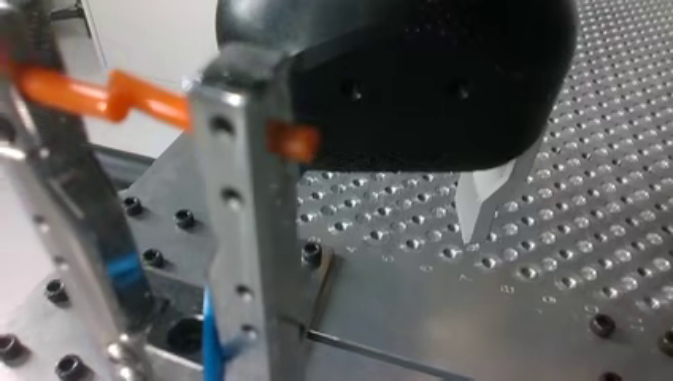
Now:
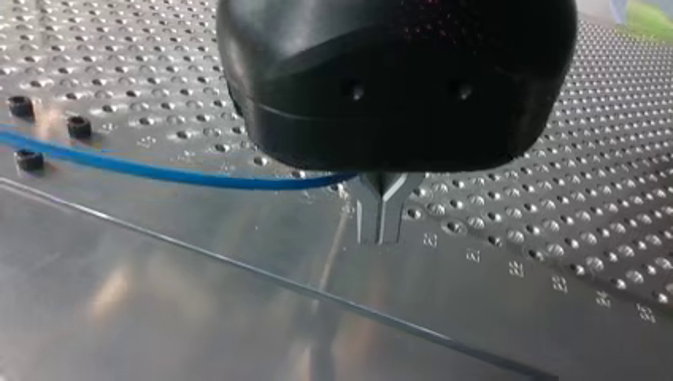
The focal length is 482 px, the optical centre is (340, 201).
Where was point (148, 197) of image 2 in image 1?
out of view
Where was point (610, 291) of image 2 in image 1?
out of view
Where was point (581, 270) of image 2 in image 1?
out of view
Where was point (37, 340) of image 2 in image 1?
out of view
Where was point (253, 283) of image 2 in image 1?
out of view
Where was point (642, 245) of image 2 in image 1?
out of view
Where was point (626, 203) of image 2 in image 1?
out of view
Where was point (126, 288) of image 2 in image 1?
out of view
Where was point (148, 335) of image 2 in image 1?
out of view
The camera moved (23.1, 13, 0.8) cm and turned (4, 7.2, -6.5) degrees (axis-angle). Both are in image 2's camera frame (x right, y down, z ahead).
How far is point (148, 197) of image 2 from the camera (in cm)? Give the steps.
Same point in image 1: out of view, so can't triangulate
Estimated depth ≈ 19.9 cm
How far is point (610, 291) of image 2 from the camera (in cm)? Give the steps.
Same point in image 1: out of view, so can't triangulate
Estimated depth ≈ 22.2 cm
